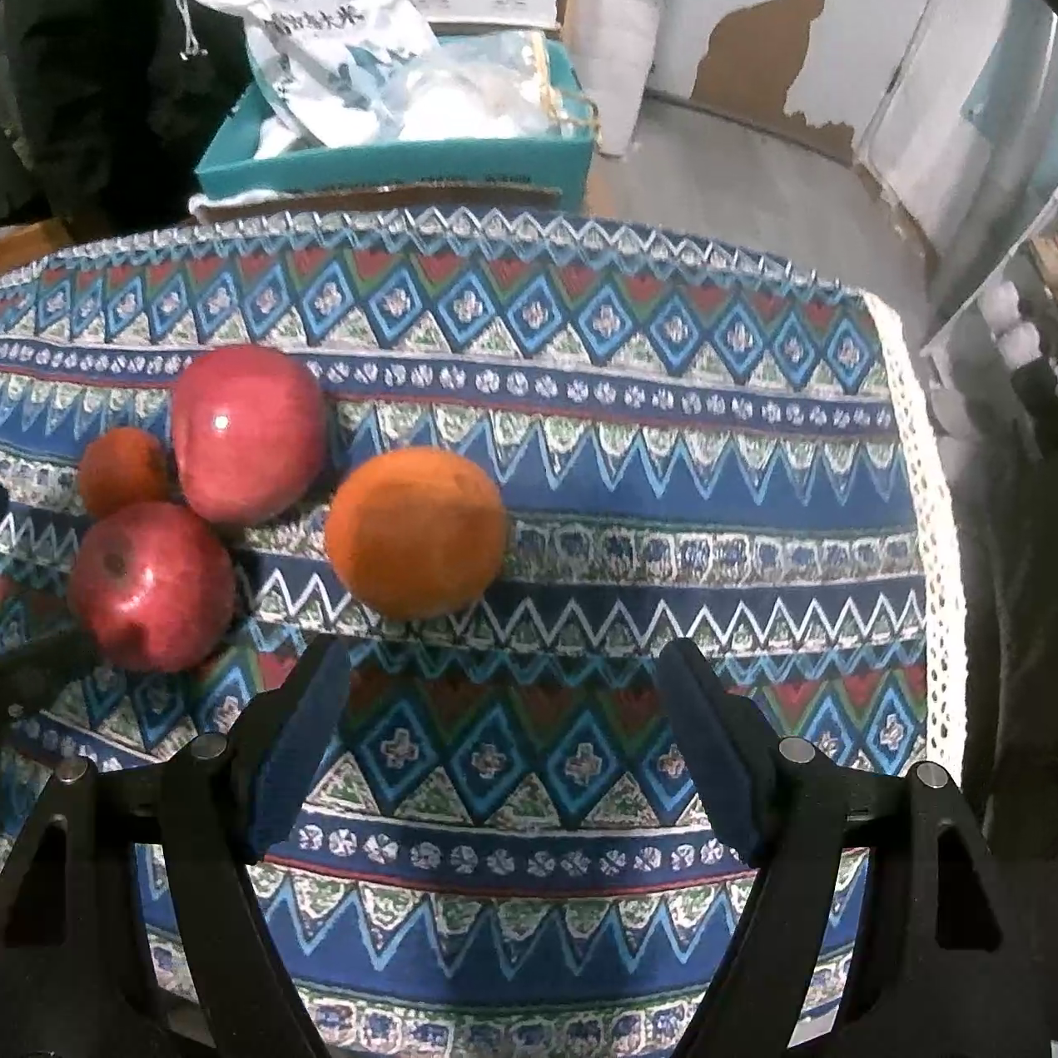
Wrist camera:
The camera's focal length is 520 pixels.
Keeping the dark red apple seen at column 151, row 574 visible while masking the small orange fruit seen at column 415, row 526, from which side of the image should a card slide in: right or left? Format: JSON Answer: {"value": "right"}
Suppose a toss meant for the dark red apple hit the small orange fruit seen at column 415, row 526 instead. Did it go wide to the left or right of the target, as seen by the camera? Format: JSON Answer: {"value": "right"}
